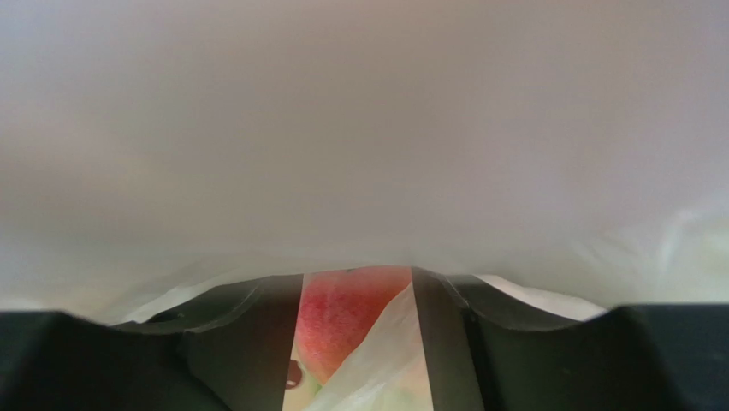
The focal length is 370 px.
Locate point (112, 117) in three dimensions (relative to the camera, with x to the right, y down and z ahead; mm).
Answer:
(-108, -37, 160)

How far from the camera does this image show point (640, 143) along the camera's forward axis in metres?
0.198

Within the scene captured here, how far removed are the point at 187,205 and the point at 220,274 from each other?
4.2 cm

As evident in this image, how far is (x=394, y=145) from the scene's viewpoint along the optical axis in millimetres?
181

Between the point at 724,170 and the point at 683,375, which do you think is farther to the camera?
the point at 724,170

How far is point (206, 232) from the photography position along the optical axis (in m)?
0.190

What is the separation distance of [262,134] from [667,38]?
19.7 centimetres

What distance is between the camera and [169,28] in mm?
147

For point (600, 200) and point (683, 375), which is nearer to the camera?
point (683, 375)

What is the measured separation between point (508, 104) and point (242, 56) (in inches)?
4.94

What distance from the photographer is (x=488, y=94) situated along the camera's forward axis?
0.577 feet

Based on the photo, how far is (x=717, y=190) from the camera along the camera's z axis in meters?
0.220

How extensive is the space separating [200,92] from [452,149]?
12.1 cm

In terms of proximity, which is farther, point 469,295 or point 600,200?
point 600,200

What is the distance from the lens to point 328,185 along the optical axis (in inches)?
7.30

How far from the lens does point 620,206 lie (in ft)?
0.710

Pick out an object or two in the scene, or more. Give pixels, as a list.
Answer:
- pink-red plastic peach (334, 321)

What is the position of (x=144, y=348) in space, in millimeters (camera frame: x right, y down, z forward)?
(-27, 18, 46)
